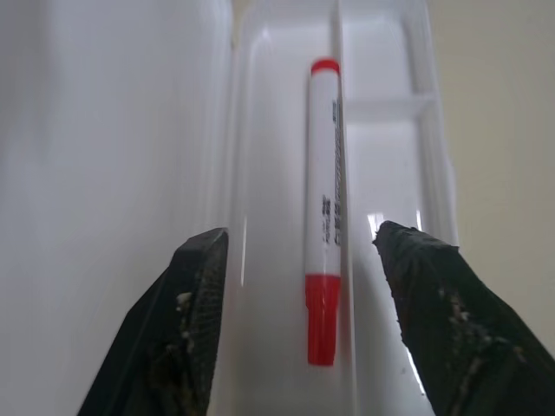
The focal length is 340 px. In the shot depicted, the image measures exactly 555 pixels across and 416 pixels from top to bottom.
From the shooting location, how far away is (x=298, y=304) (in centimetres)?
13.1

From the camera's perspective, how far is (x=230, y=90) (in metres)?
0.159

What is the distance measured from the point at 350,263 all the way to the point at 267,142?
6.4 cm

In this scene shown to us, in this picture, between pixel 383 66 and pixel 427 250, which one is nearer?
pixel 427 250

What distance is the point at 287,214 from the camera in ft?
0.474

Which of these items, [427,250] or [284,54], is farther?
[284,54]

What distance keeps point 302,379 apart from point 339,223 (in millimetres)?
58

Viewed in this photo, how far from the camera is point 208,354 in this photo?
0.076 meters

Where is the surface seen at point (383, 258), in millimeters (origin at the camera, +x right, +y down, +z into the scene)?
(31, 14, 101)

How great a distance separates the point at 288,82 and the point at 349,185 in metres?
0.059

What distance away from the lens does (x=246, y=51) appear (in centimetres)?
16.7

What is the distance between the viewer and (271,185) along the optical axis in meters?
0.149

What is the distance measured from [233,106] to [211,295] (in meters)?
0.105

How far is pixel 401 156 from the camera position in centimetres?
14.6

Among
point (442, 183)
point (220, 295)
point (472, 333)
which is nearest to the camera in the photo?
point (472, 333)

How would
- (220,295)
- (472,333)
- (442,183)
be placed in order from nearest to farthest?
1. (472,333)
2. (220,295)
3. (442,183)

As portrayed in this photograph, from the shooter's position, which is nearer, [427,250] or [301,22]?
[427,250]

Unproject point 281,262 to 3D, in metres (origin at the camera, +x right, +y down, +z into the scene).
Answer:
(0.002, 0.021, 0.139)

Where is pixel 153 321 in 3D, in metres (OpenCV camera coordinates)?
(-0.023, 0.021, 0.063)

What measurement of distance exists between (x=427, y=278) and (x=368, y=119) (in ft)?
0.318

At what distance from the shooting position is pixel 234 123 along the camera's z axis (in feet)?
0.510

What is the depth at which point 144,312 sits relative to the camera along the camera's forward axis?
2.57 inches
